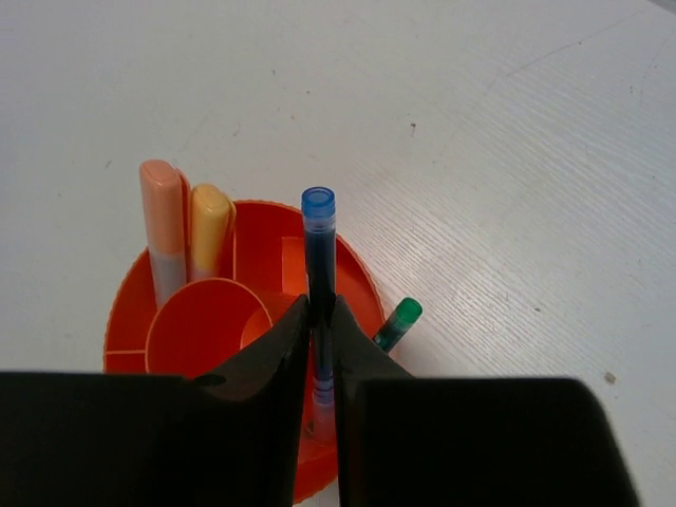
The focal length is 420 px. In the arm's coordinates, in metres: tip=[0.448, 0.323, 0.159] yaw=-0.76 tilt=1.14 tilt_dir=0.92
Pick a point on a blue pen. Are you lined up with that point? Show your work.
Blue pen: pixel (318, 201)
Going straight down, the gripper lands at: (320, 305)
Offset right in the picture ≈ 0.008 m
Offset up in the picture ≈ 0.025 m
Picture right, in the arm's axes = (cos(yaw), sin(yaw)) = (cos(-0.76), sin(-0.76)) = (0.725, -0.689)
Picture up, in the arm's axes = (-sin(yaw), cos(yaw)) = (0.689, 0.725)
Move = offset right × picture right + offset up × picture up = 0.008 × (0.725, -0.689) + 0.025 × (0.689, 0.725) = (0.023, 0.013) m
Goal = tip + move = (0.448, 0.323) + (0.023, 0.013) = (0.471, 0.336) m
Length of the move = √(0.023² + 0.013²) = 0.026 m
Lined up (within 0.02 m)? 0.026 ≥ 0.02, so no
